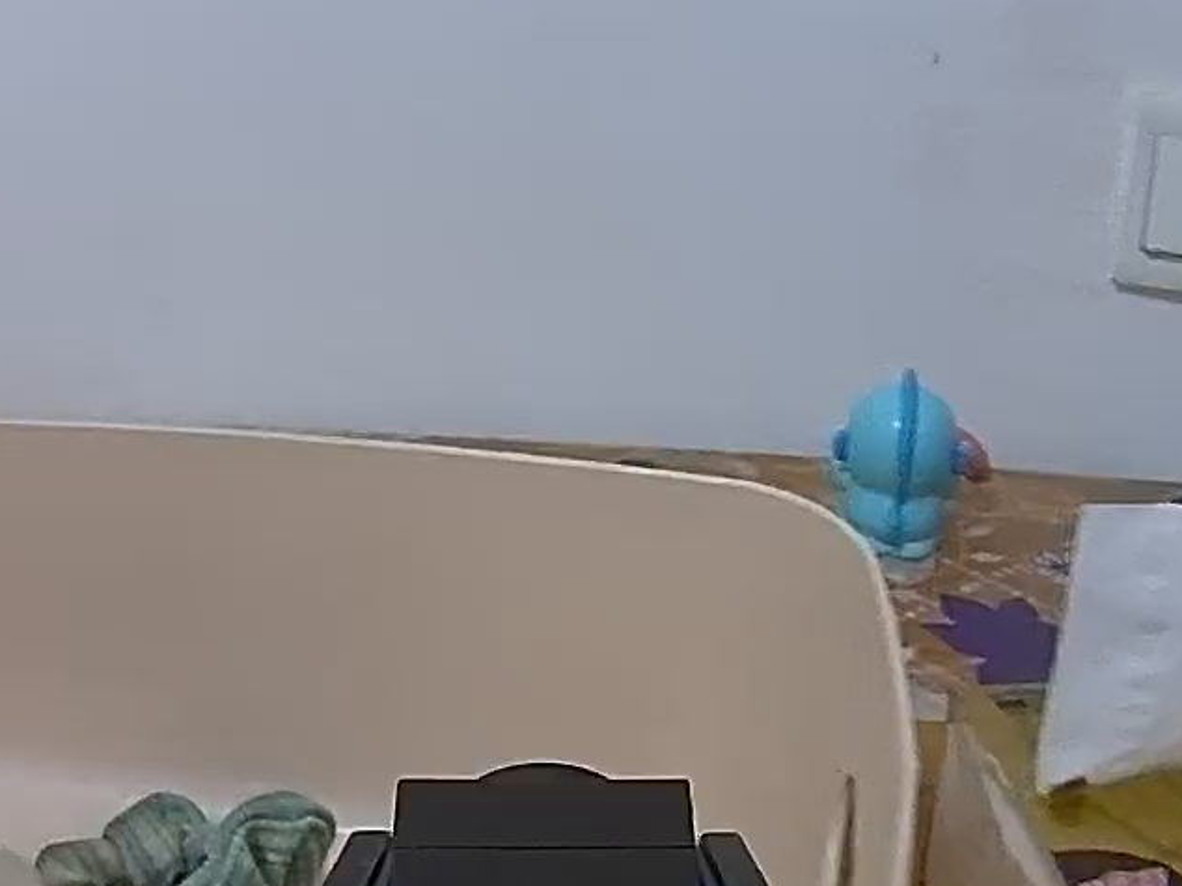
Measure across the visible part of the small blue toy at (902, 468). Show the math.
Actual span ~ 5.5 cm
Edges: (851, 411), (946, 516)
Span in the image = sqrt((946 - 851)**2 + (516 - 411)**2) = 142 px
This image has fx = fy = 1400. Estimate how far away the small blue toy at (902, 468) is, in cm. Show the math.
Distance = focal length * actual span / span in the image = 1400 * 5.5 / 142 = 54.2 cm
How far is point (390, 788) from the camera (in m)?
0.37
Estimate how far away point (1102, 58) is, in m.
0.52
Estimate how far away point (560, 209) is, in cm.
57.7
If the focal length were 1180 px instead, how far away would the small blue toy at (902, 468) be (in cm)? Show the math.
Distance = focal length * actual span / span in the image = 1180 * 5.5 / 142 = 45.7 cm
